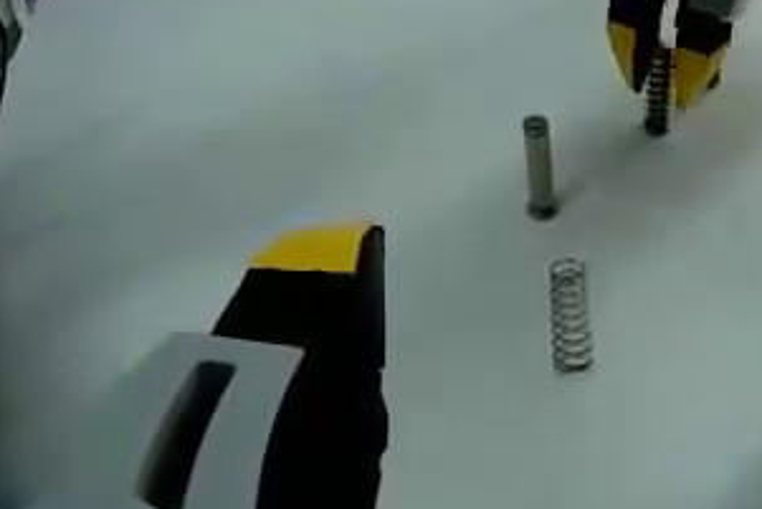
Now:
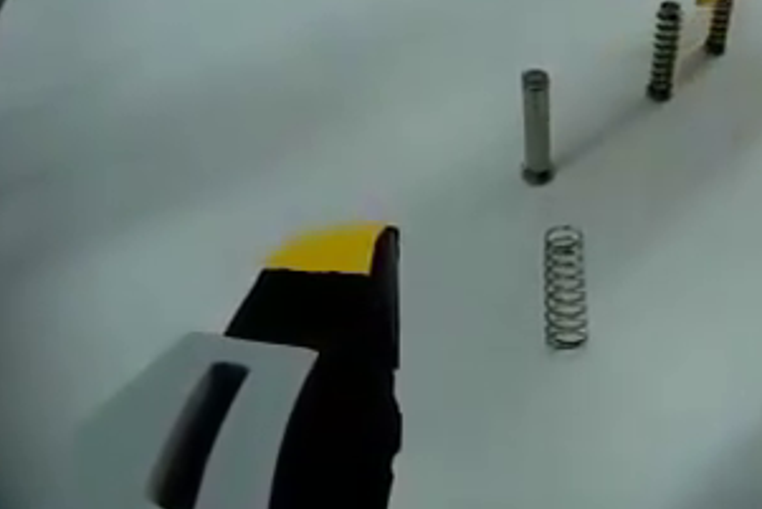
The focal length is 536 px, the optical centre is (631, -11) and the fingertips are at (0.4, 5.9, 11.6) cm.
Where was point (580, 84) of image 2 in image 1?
[580, 123]
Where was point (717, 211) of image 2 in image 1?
[716, 238]
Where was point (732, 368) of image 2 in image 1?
[735, 387]
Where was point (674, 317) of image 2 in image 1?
[676, 341]
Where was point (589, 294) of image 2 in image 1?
[592, 321]
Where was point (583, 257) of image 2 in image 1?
[586, 286]
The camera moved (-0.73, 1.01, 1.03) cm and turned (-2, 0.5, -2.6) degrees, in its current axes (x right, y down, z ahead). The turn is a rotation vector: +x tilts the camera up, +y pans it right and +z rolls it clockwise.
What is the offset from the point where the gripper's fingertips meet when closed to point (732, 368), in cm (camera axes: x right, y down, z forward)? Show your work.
In image 1: (735, 387)
Lens distortion: too large to triangulate
Depth ≈ 15.9 cm
Right of the camera ≈ 3.7 cm
Down from the camera ≈ 13.9 cm
From the fingertips = (right, down, depth) − fingertips = (3.7, 13.9, 15.9) − (0.4, 5.9, 11.6) = (3.3, 8.0, 4.3) cm
If I closed now, would that point be between the fingertips? no
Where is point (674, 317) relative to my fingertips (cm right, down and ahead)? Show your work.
In image 1: (676, 341)
Lens distortion: too large to triangulate
Depth ≈ 18.0 cm
Right of the camera ≈ 1.7 cm
Down from the camera ≈ 12.7 cm
From the fingertips = (right, down, depth) − fingertips = (1.7, 12.7, 18.0) − (0.4, 5.9, 11.6) = (1.3, 6.8, 6.4) cm
If I closed now, would that point be between the fingertips? no
